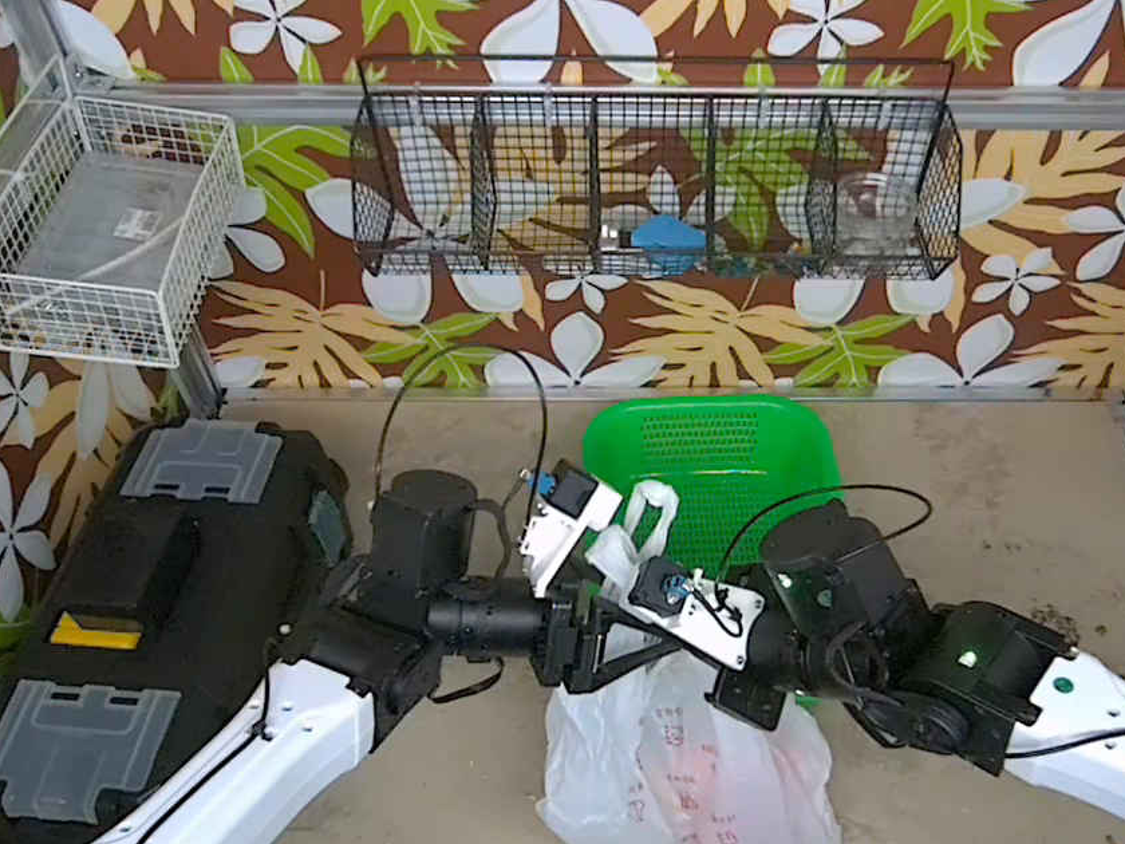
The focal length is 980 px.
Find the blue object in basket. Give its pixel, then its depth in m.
(670, 241), 0.968 m
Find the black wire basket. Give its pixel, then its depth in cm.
(563, 168), 100.1 cm
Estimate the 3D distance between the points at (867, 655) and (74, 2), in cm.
89.9
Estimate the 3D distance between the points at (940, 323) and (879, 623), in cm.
73.9
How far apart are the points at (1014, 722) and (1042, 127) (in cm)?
73.3
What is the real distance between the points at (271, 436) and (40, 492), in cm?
21.9
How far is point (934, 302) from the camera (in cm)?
116.7
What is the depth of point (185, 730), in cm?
76.4
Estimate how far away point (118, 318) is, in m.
0.790
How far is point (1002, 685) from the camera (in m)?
0.516
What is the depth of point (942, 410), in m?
1.234
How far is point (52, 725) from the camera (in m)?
0.756
